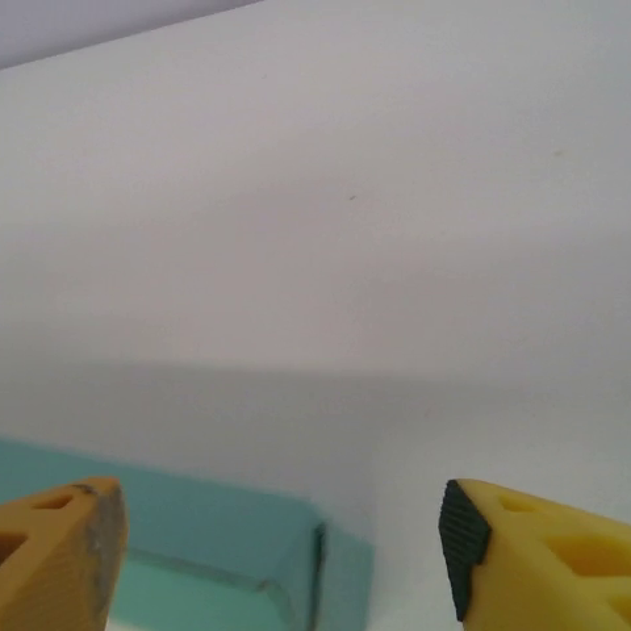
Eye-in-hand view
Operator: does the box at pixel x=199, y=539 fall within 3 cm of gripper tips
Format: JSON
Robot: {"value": false}
